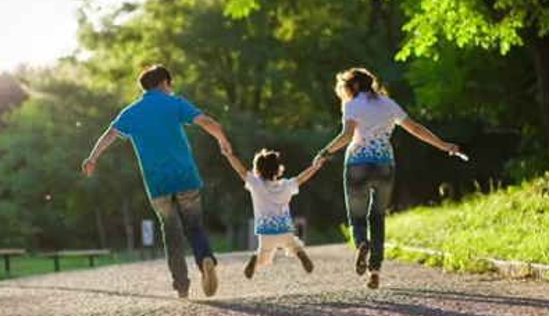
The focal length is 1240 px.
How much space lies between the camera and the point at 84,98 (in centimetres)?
4325

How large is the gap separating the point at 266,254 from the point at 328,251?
436 inches

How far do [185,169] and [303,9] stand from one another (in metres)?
34.2

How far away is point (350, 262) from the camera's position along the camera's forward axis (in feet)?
58.3

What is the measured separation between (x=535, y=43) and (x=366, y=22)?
2404 cm

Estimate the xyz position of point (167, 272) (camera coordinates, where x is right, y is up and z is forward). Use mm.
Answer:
(-1719, -1830, 20037)

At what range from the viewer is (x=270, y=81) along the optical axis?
4383 cm

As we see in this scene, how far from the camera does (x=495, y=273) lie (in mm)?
13214

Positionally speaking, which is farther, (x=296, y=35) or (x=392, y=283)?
(x=296, y=35)

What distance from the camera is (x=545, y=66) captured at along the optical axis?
22.0m

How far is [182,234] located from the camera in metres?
10.8

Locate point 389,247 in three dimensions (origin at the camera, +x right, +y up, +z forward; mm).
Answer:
(1735, -1337, 18748)

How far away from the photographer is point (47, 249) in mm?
47414

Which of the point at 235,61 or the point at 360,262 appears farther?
the point at 235,61

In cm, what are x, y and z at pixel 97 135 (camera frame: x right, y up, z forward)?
(-616, 78, 4343)

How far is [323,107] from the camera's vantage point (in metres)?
45.3

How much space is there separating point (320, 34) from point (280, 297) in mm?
33144

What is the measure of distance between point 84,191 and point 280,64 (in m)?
8.38

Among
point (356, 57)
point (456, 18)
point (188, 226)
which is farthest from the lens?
point (356, 57)

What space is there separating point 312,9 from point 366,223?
111 ft

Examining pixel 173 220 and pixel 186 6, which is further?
pixel 186 6

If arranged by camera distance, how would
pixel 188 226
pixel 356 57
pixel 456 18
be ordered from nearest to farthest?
pixel 188 226 < pixel 456 18 < pixel 356 57

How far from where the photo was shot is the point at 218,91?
46866 millimetres
